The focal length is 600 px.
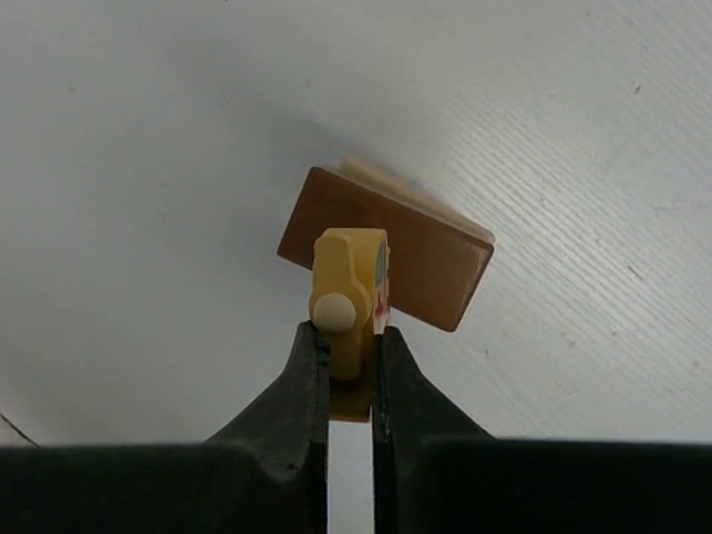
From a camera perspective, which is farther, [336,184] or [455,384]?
[455,384]

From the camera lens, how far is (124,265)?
0.300m

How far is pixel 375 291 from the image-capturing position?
0.159 metres

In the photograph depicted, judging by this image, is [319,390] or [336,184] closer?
[319,390]

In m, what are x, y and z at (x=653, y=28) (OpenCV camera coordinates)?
(0.128, -0.103, 0.253)

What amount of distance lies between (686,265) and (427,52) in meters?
0.151

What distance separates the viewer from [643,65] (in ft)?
0.841

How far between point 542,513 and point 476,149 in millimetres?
252

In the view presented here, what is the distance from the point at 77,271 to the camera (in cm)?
30.4

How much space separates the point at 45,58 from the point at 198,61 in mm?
77

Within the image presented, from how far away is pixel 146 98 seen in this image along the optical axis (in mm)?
284

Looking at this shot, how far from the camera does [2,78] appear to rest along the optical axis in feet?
0.953

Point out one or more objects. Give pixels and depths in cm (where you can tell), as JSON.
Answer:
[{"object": "dark reddish-brown block", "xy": [435, 268], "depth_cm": 17.9}, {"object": "small pale tan block", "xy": [391, 181]}]

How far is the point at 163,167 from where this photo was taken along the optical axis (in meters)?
0.289

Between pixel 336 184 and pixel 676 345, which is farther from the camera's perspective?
pixel 676 345

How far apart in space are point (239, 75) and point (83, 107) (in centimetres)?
8.0

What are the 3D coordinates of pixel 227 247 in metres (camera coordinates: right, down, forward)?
(-0.062, -0.010, 0.292)

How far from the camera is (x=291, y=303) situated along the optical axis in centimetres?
29.4
